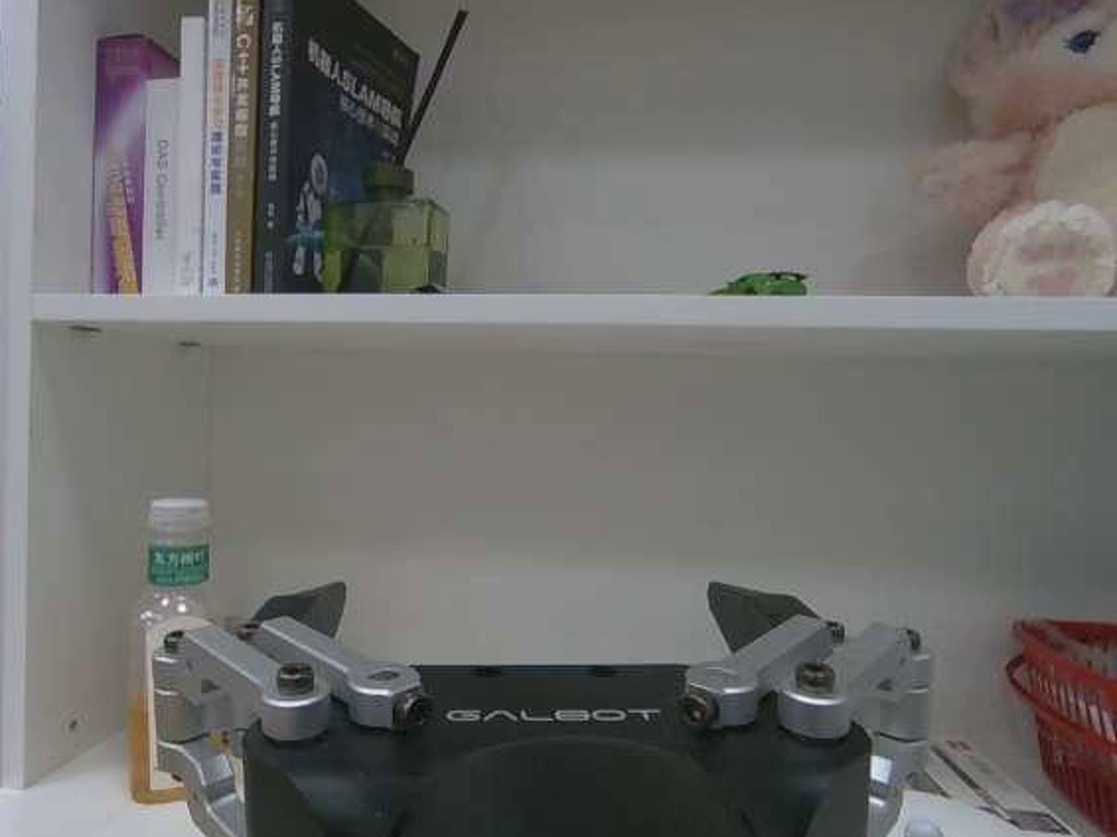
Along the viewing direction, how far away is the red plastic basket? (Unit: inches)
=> 21.3 inches
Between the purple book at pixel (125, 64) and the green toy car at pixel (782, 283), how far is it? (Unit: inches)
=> 19.6 inches
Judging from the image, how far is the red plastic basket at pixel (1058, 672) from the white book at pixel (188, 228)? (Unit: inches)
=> 27.3 inches
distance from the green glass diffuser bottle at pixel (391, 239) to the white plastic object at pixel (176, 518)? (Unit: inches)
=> 10.1 inches
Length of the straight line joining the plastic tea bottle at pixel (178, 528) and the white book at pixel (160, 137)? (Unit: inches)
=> 11.3 inches
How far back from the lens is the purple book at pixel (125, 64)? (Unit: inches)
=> 22.8 inches
